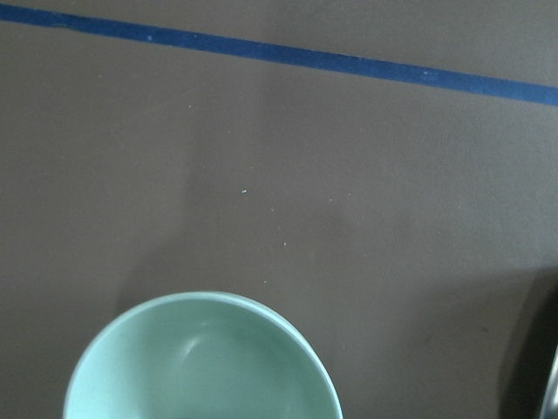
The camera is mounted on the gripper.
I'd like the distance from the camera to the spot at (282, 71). 23.6 centimeters
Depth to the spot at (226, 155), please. 24.1 centimeters
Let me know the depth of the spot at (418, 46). 23.0 centimeters
